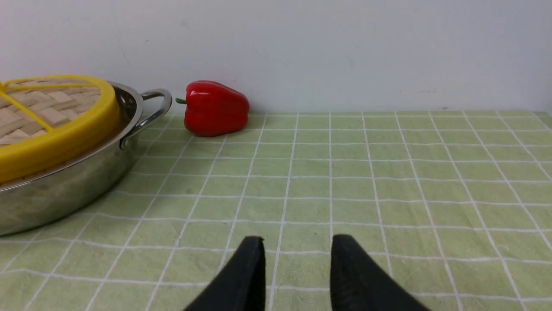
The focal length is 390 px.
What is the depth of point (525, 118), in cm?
50.0
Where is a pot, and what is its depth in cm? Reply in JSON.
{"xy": [65, 190], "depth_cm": 33.7}
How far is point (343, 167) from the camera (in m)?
0.419
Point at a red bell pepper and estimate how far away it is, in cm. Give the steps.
Pixel: (216, 108)
Edges: (186, 107), (248, 111)
Size in the image = sqrt((248 - 186)**2 + (111 - 107)**2) = 62 px
Real size ~ 8.4 cm
Distance from the camera = focal length * real size / size in the image = 390 * 8.4 / 62 = 52.8 cm
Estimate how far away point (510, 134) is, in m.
0.465
